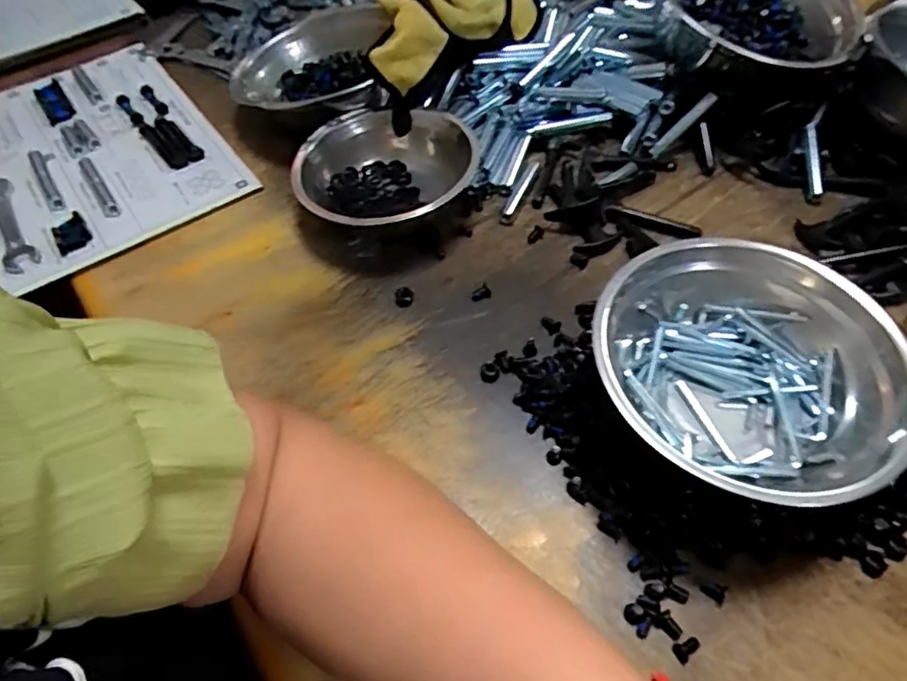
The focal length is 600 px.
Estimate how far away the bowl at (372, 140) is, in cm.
61.4
